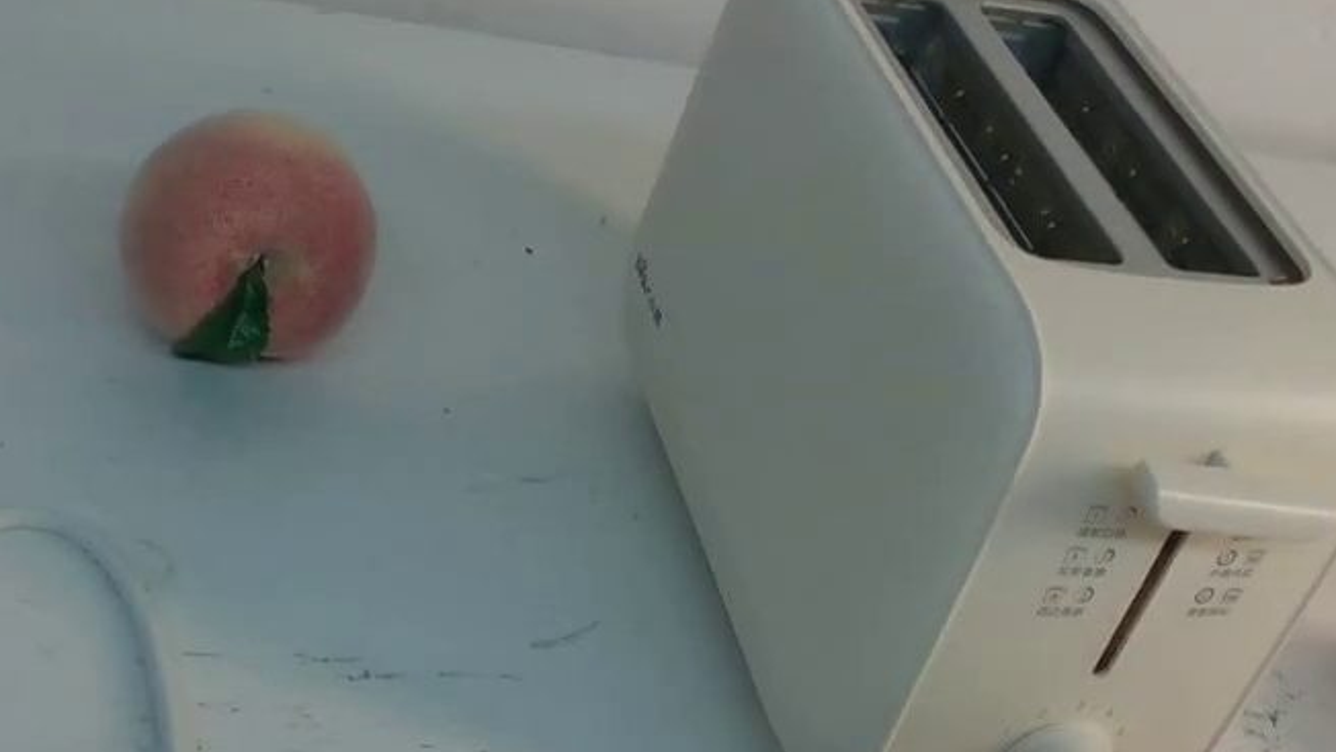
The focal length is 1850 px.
the bread machine distance from viewpoint (cm) = 42.2
the bread machine width (cm) = 24.7
